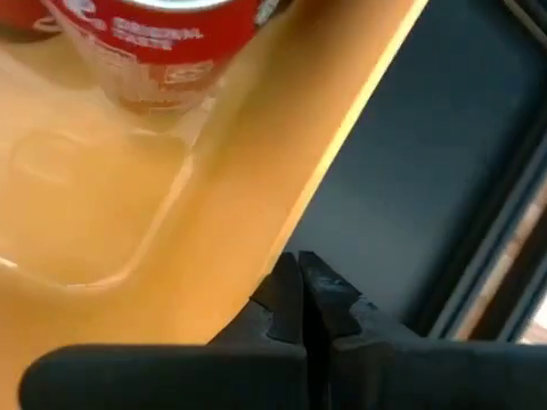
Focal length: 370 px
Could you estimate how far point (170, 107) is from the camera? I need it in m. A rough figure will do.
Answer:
0.16
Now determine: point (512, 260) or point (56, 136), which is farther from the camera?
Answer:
point (512, 260)
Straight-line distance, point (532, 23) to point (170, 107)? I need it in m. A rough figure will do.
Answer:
0.23
